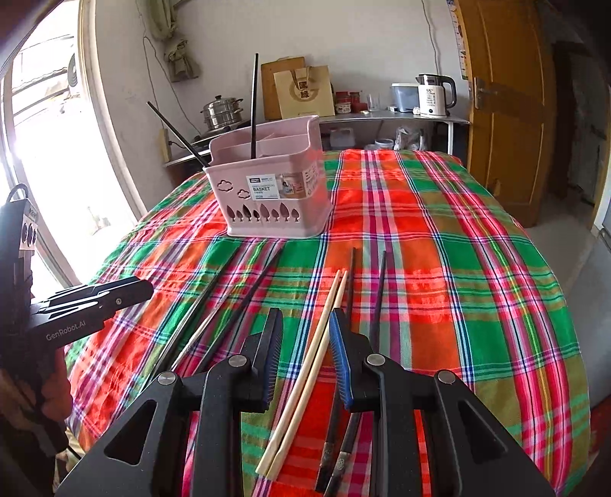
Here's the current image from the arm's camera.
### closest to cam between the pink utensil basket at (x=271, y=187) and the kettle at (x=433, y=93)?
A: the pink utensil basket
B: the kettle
A: the pink utensil basket

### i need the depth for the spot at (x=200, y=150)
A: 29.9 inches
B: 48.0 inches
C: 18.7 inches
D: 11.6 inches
B: 48.0 inches

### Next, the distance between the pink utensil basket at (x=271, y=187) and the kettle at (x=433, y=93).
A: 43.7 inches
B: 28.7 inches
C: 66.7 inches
A: 43.7 inches

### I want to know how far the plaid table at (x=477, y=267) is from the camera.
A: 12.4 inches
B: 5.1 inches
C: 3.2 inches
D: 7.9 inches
D: 7.9 inches

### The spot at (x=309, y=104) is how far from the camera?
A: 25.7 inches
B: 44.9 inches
B: 44.9 inches

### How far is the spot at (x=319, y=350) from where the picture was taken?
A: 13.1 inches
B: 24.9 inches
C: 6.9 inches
C: 6.9 inches

